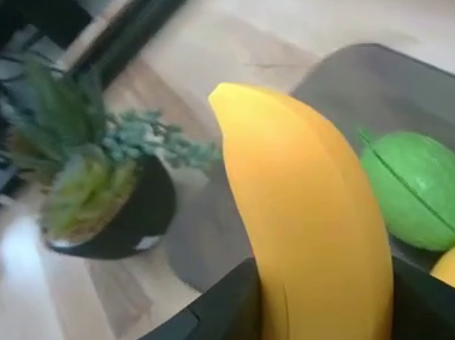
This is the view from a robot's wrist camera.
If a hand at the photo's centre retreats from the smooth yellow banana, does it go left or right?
left
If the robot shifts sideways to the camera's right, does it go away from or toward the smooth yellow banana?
toward
